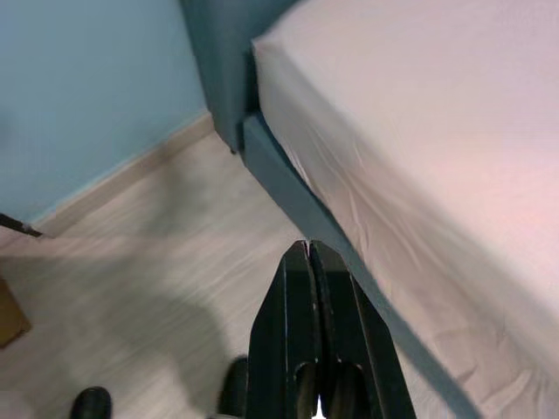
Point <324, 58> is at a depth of 18 inches.
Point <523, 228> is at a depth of 15 inches.
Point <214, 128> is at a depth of 33 inches.
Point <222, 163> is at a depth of 32 inches.
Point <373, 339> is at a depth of 3 inches.
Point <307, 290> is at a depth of 3 inches.
